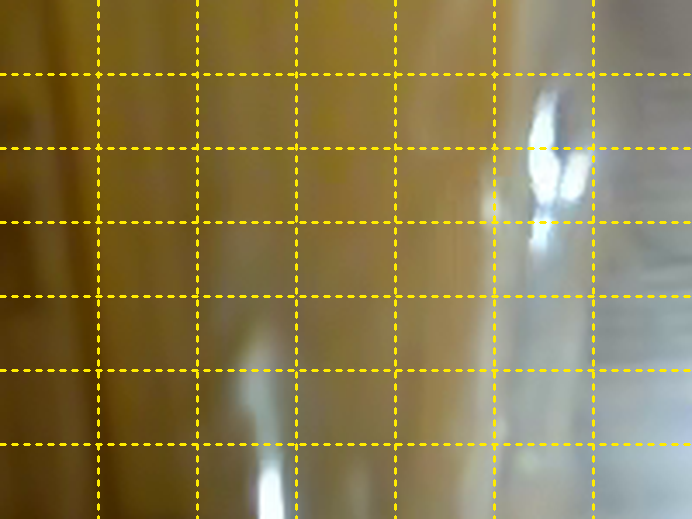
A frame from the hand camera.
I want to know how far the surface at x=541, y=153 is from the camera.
Maybe 4.2 inches.
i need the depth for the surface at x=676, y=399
I'd estimate 4.7 inches.
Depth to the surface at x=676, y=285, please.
Around 4.5 inches.
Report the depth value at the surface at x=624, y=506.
Somewhere near 4.9 inches.
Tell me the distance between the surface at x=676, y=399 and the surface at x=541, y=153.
Somewhere around 1.3 inches.
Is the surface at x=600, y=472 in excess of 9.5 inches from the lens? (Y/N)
N
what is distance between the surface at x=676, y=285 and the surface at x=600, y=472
0.9 inches or so.
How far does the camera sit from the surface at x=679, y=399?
About 4.7 inches from the camera.
